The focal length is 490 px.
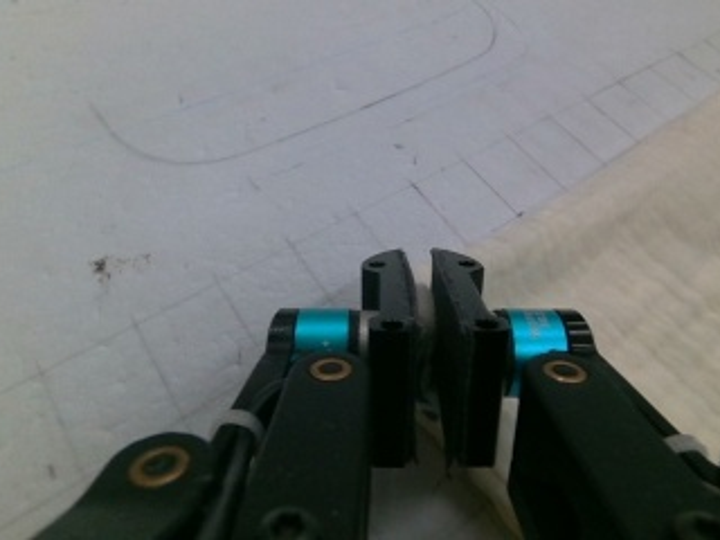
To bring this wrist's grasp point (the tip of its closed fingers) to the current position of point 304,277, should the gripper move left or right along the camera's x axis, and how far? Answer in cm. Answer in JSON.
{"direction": "left", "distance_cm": 2.6}

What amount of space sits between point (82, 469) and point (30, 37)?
0.438ft

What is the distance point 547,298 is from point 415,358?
43 mm

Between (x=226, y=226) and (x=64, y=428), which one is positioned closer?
(x=64, y=428)

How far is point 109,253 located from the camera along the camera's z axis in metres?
0.114

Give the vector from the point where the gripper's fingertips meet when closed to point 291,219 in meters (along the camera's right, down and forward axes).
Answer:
(-0.030, -0.019, 0.013)

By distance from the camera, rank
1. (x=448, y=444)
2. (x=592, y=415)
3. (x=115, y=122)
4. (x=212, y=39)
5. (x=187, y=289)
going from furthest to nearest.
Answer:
(x=212, y=39) > (x=115, y=122) > (x=187, y=289) > (x=448, y=444) > (x=592, y=415)

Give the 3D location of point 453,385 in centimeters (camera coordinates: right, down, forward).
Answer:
(1.6, 1.9, 8.1)

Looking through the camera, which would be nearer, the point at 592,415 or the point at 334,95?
the point at 592,415

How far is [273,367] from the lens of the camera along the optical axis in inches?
3.05

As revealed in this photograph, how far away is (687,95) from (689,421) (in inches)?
5.33

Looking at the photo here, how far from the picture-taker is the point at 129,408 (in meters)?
0.097

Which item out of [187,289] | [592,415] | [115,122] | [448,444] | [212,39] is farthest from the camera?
[212,39]

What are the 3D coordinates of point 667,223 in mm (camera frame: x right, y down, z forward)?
(83, -13, 130)

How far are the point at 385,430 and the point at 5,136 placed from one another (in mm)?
126

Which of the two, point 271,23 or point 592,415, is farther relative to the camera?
point 271,23

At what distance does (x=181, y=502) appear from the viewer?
4.9 centimetres

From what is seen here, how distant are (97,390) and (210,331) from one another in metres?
0.024

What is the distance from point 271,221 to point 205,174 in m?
0.023

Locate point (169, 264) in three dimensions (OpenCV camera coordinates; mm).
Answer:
(-45, -1, 115)

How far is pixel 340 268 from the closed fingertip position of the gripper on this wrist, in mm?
20

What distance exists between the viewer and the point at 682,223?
0.131 meters

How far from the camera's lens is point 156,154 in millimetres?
131

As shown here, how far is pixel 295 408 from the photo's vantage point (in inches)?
2.41

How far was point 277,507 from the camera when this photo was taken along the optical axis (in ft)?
0.155

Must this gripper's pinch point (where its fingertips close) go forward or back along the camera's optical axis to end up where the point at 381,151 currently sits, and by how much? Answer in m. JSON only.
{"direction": "forward", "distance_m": 0.029}

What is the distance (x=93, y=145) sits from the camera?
0.131 metres
